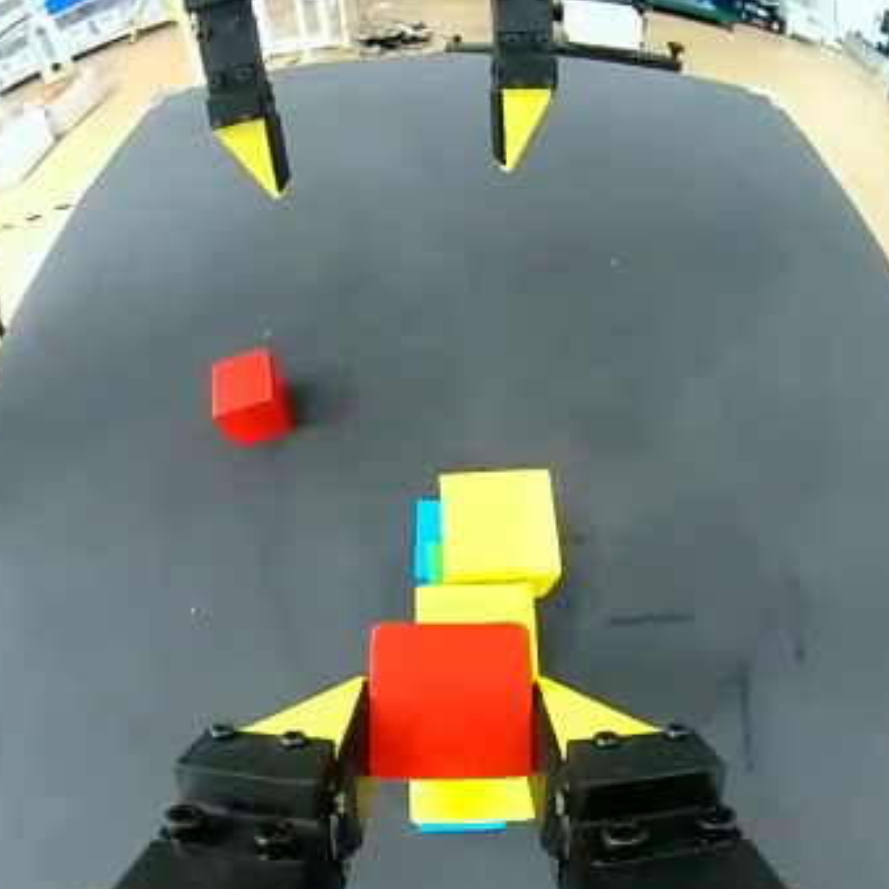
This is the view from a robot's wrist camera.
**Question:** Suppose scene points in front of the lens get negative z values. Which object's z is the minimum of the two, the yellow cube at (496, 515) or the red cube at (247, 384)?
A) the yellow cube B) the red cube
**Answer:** B

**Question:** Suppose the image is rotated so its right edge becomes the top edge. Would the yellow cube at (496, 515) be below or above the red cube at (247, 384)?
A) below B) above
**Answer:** B

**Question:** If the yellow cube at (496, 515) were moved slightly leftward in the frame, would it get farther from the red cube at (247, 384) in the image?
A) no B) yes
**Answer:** A

